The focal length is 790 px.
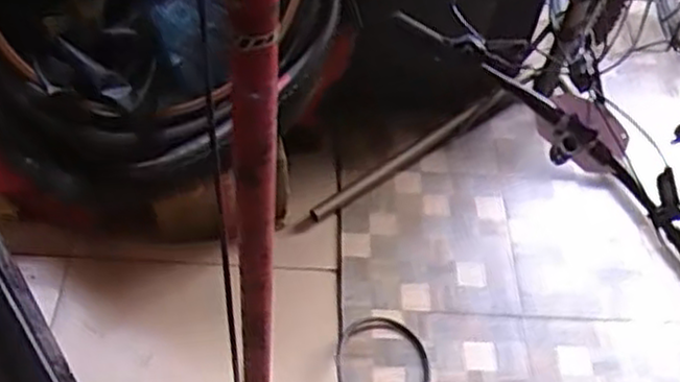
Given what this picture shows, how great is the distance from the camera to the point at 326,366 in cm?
157.3

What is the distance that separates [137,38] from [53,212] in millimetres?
421

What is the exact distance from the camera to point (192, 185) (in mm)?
1527

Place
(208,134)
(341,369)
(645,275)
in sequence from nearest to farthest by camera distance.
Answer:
(208,134), (341,369), (645,275)

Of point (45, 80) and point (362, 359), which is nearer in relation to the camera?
point (45, 80)

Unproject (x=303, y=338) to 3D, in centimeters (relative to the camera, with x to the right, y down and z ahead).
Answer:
(-7.4, 29.8, 159.5)

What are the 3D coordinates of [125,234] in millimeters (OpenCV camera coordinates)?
(-441, 89, 1627)

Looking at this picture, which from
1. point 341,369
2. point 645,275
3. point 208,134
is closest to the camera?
point 208,134

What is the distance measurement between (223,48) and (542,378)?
927mm

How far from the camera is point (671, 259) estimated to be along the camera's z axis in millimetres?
1809

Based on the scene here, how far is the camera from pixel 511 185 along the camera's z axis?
1.92 metres

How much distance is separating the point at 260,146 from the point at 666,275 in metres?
1.39

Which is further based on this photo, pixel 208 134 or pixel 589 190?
pixel 589 190

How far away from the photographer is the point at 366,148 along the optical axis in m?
1.89

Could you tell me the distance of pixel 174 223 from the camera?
1.61m

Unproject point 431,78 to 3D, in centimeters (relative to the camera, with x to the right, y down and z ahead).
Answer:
(18.1, -22.1, 154.9)

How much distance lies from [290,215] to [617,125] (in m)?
0.75

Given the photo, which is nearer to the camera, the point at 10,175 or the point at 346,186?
the point at 10,175

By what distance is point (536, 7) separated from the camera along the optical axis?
1.97 metres

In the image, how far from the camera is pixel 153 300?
161.5cm

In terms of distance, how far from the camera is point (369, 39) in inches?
56.92

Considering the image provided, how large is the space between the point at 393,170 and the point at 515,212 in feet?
1.00

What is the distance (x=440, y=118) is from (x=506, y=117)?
19.5cm
